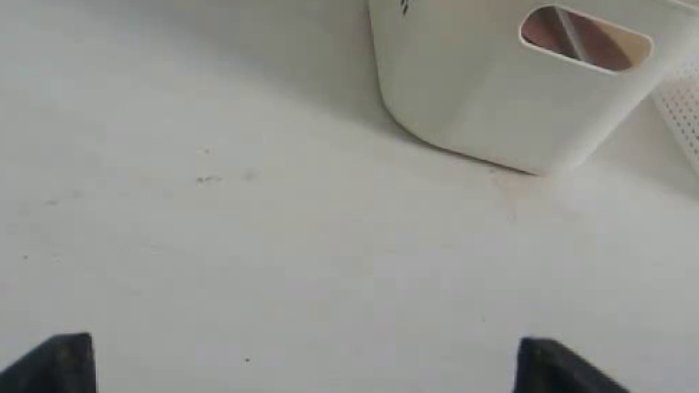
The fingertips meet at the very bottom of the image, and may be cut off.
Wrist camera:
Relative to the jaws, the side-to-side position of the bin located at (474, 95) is 10.2 cm right.
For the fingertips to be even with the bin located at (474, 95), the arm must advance 31.4 cm.
